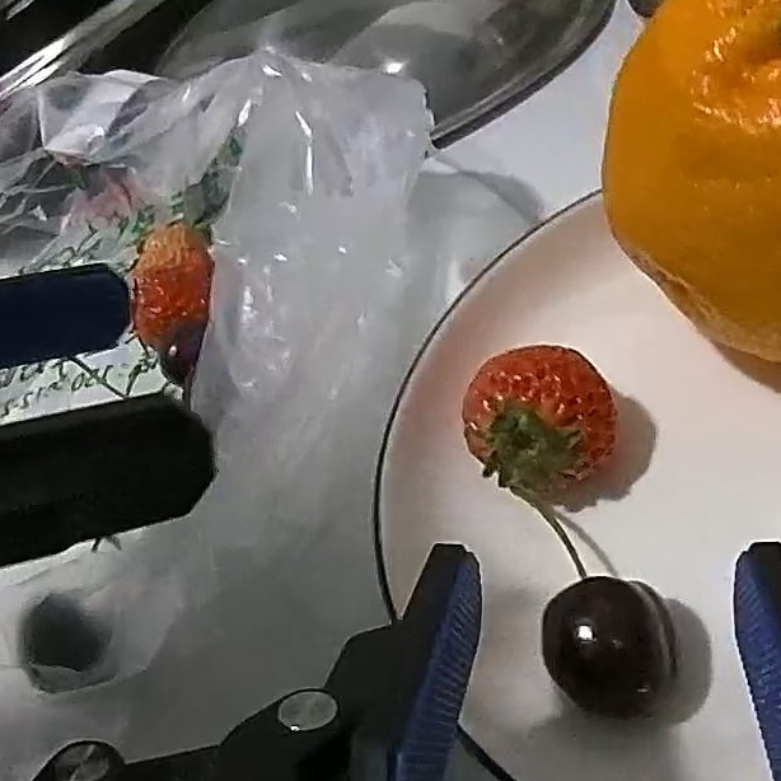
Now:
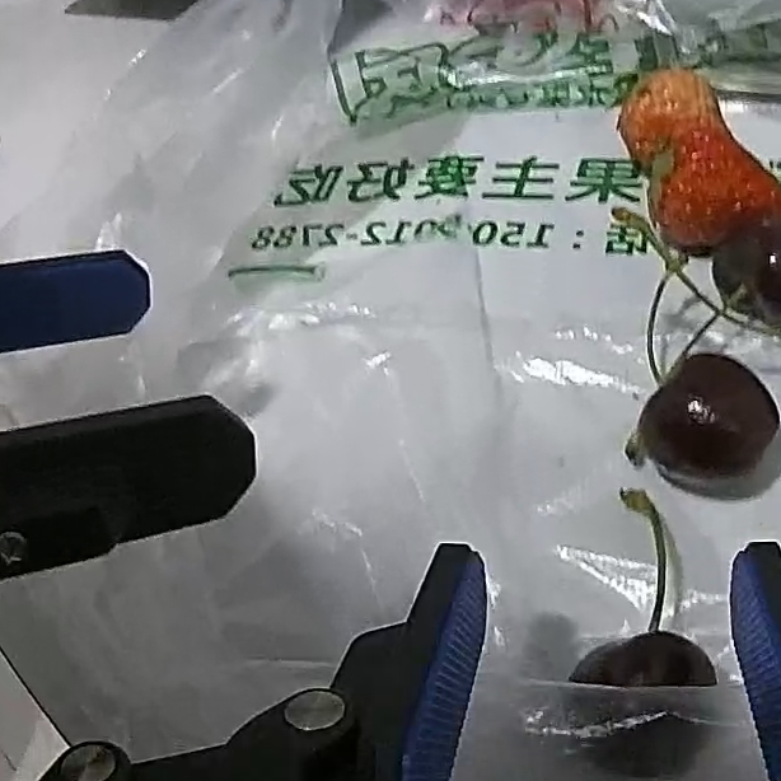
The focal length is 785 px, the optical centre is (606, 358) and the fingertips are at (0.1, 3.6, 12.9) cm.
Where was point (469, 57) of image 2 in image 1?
[87, 251]
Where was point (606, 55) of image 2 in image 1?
[158, 224]
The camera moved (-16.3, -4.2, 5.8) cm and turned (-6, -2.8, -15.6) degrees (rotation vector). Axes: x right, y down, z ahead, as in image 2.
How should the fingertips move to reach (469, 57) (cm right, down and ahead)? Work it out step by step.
In image 1: (87, 251)
Lens distortion: too large to triangulate
Depth ≈ 26.6 cm
Right of the camera ≈ -4.9 cm
Down from the camera ≈ -10.9 cm
Offset = (right, down, depth) − fingertips = (-4.9, -10.9, 26.6) − (0.1, 3.6, 12.9) = (-5.0, -14.5, 13.7) cm
Would closing now pinch that exact spot? no
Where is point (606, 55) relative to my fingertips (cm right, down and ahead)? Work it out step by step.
In image 1: (158, 224)
Lens distortion: too large to triangulate
Depth ≈ 25.6 cm
Right of the camera ≈ 0.0 cm
Down from the camera ≈ -10.4 cm
Offset = (right, down, depth) − fingertips = (0.0, -10.4, 25.6) − (0.1, 3.6, 12.9) = (-0.1, -14.0, 12.7) cm
Would closing now pinch that exact spot? no
